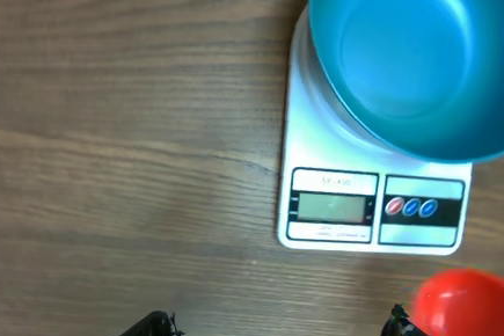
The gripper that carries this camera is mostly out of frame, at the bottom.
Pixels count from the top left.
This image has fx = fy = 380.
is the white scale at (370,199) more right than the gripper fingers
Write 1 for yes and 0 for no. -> 1
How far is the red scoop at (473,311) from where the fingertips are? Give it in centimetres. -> 16.5
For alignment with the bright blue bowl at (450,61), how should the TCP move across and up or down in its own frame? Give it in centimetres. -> right by 12.3, up by 4.2
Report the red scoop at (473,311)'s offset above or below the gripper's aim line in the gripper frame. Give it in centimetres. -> down by 7.9
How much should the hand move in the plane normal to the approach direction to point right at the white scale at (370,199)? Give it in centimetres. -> right by 6.7, down by 5.5
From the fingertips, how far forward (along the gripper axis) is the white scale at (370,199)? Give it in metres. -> 0.190
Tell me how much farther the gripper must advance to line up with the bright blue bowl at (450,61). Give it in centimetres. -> 22.3
